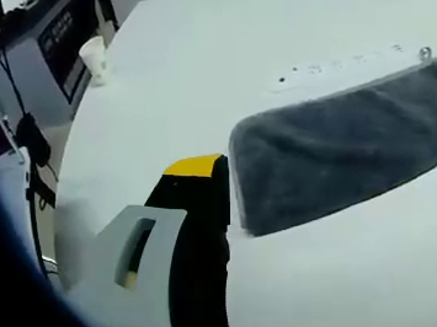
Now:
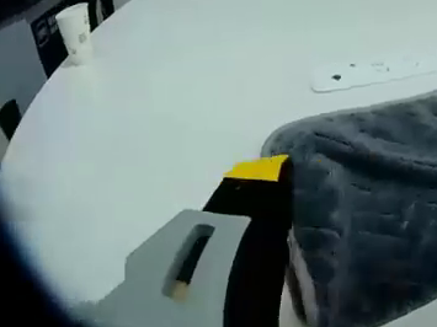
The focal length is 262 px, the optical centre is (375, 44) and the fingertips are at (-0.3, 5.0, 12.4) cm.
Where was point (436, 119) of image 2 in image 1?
[334, 114]
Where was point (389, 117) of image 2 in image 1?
[305, 112]
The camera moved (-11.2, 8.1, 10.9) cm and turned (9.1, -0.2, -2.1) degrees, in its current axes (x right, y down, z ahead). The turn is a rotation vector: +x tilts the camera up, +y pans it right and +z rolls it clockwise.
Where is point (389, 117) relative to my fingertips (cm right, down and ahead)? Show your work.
Same point in image 1: (305, 112)
Lens distortion: too large to triangulate
Estimated depth: about 21.2 cm
Right of the camera: about 1.1 cm
Down from the camera: about 6.1 cm
Offset = (right, down, depth) - fingertips = (1.1, 6.1, 21.2) - (-0.3, 5.0, 12.4) = (1.4, 1.1, 8.8) cm
Would the fingertips close on that exact spot? no
